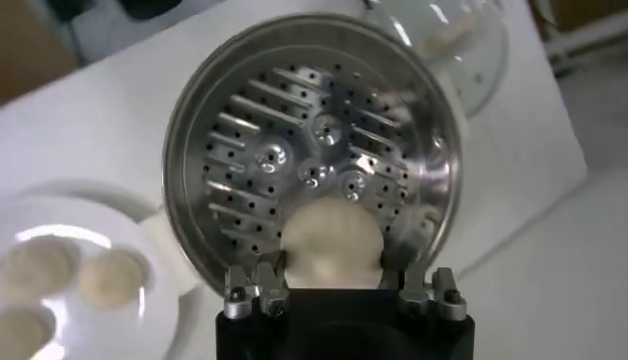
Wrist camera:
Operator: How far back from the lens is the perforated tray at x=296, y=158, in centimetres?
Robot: Around 37.2 cm
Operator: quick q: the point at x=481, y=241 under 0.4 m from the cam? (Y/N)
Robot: N
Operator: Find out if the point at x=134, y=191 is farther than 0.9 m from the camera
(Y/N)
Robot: N
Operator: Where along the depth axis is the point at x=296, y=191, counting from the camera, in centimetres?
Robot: Around 37.5 cm
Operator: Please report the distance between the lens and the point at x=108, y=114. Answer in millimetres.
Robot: Around 458 mm
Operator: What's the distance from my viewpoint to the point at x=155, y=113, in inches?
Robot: Around 18.6 in
